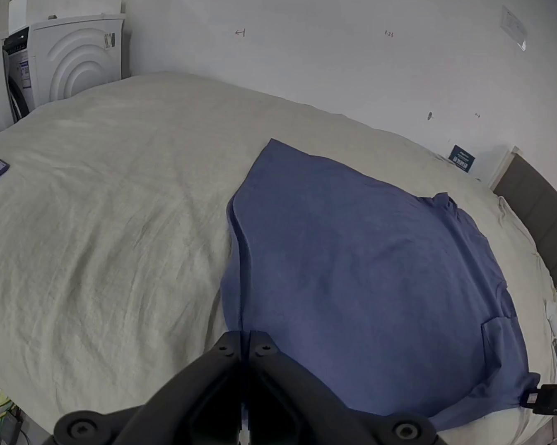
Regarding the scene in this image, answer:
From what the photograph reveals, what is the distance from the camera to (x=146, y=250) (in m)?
0.232

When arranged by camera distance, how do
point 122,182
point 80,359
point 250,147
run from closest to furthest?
point 80,359, point 122,182, point 250,147

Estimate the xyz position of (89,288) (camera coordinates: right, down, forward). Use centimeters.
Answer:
(-18.8, 6.7, 17.8)

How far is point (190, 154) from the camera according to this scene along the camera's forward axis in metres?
0.387

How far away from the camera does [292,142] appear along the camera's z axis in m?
0.540

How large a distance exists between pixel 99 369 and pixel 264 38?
1.214m

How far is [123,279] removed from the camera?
199mm

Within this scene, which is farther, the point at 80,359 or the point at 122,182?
the point at 122,182

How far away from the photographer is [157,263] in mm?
226

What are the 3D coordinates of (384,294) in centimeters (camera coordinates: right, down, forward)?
(13.9, 9.0, 27.8)

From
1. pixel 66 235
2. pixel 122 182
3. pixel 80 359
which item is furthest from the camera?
pixel 122 182

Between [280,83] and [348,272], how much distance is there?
1.008 metres

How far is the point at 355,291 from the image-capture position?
26.8cm

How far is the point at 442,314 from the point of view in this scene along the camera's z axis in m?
0.274

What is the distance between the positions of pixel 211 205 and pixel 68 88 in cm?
94.7

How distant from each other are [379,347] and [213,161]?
370 mm

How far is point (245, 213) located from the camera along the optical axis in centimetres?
31.3

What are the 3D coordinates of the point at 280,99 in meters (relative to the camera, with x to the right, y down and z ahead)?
(0.019, -0.515, 0.901)

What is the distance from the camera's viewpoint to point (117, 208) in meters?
0.259

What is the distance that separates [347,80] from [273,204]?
0.929 m

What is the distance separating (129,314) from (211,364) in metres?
0.157

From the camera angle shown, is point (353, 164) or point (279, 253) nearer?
point (279, 253)
